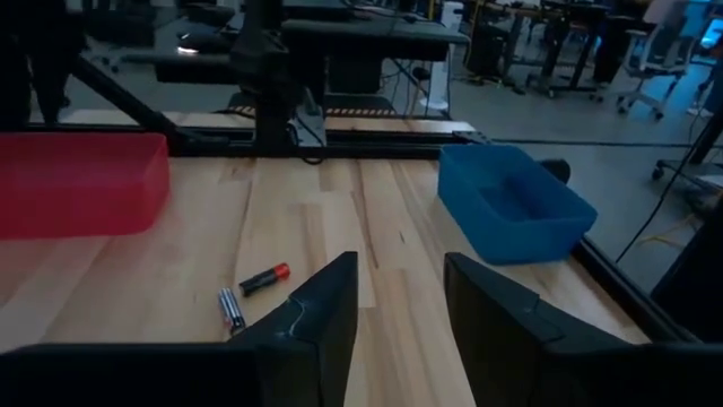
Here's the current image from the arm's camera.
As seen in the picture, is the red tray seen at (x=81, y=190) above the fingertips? yes
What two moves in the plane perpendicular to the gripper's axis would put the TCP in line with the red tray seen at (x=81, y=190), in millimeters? 286mm to the left, 55mm down
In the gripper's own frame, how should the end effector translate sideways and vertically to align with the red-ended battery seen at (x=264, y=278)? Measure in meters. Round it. 0.11m to the left, 0.13m down
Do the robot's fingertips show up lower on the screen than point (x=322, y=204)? yes
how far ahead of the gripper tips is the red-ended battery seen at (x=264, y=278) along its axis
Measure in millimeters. 202mm
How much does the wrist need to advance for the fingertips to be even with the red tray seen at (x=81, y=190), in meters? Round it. 0.24m
